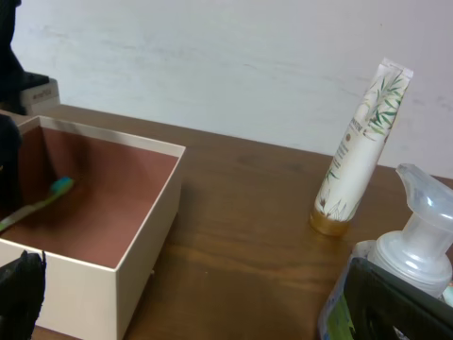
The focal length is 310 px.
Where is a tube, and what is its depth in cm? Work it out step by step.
Location: (348, 175)
Edge pixels: (323, 232), (397, 64)
Size in pixels = √((397 − 323)² + (232 − 64)²) = 184 px
Real size ≈ 20.3 cm
Depth = focal length × real size / size in pixels = 310 × 20.3 / 184 = 34.2 cm
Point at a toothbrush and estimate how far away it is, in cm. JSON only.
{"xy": [62, 184], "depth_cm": 39.5}
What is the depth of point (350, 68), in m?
0.506
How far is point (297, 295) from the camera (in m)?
0.300
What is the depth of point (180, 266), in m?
0.315
